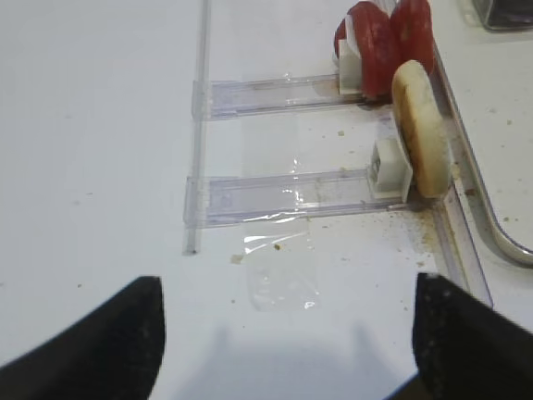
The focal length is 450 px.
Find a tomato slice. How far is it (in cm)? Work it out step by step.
Pixel: (411, 16)
Opposite edges: (397, 38), (432, 35)
Size in the image = √((432 − 397)² + (38 − 35)²) = 35 px
Physical size ≈ 2.5 cm
Depth = focal length × physical size ÷ size in the image = 450 × 2.5 ÷ 35 = 32.1 cm
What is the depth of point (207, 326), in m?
0.28
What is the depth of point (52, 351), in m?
0.08
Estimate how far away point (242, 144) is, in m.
0.36
